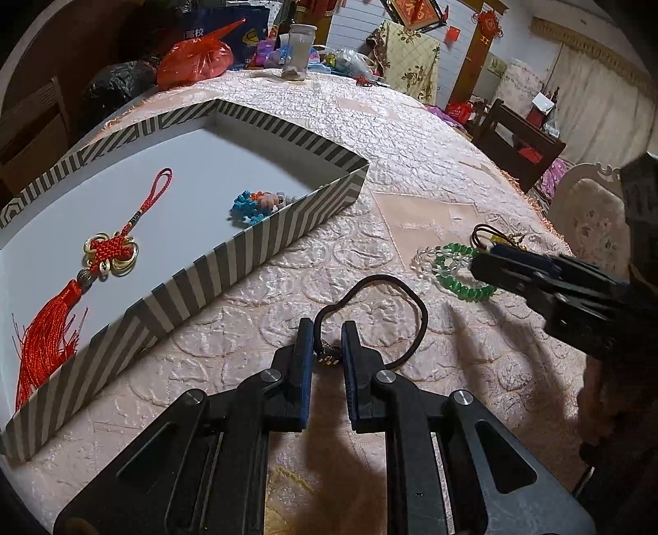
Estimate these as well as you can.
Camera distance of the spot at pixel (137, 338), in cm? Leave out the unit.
8.8
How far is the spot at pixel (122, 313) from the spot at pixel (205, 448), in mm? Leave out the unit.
59
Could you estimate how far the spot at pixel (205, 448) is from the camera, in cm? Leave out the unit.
5.6
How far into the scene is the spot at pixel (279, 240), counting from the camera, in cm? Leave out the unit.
14.6
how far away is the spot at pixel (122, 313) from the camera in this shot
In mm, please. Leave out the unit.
74
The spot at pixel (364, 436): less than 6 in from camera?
yes
